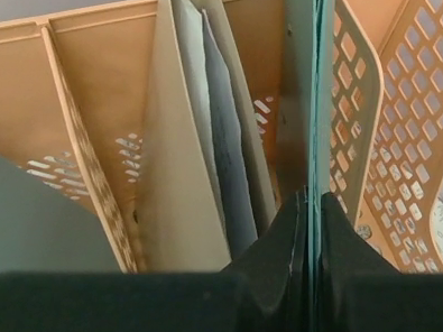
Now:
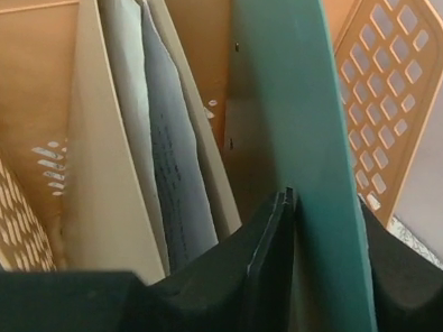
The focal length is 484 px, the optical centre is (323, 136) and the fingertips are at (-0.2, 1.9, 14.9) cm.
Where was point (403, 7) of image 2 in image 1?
out of view
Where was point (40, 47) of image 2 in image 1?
[126, 53]
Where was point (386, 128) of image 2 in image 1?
[429, 122]
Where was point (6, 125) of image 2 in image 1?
[97, 119]
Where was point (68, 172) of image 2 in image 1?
[144, 161]
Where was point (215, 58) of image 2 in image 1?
[271, 61]
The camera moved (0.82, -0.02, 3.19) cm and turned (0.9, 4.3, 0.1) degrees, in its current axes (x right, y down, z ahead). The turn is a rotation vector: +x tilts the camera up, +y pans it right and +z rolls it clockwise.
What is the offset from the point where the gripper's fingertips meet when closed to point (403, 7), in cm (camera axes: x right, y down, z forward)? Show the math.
Same point in image 1: out of view, so can't triangulate
Depth by eye ≈ 30.1 cm
Right of the camera = (x − centre x) × depth ÷ focal length = (403 − 323) × 30.1 ÷ 484 = 5.0 cm
Down from the camera = (y − centre y) × depth ÷ focal length = (7 − 136) × 30.1 ÷ 484 = -8.0 cm
From the fingertips = (right, down, depth) − fingertips = (5.0, -8.0, 30.1) − (-0.2, 1.9, 14.9) = (5.2, -9.9, 15.2) cm
Is that point where the fingertips would close? no
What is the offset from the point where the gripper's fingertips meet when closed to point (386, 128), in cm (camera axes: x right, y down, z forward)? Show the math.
Same point in image 1: (429, 122)
Lens distortion: small
With the camera's turn undone = (429, 122) rotated by (-0.9, -4.3, -0.1) degrees = (391, 130)
Shift in x = 391 − 386 = 5 px, too small to triangulate
Depth by eye ≈ 34.8 cm
Right of the camera = (x − centre x) × depth ÷ focal length = (386 − 323) × 34.8 ÷ 484 = 4.5 cm
Down from the camera = (y − centre y) × depth ÷ focal length = (128 − 136) × 34.8 ÷ 484 = -0.6 cm
From the fingertips = (right, down, depth) − fingertips = (4.5, -0.6, 34.8) − (-0.2, 1.9, 14.9) = (4.7, -2.5, 19.9) cm
Is that point where the fingertips would close? no
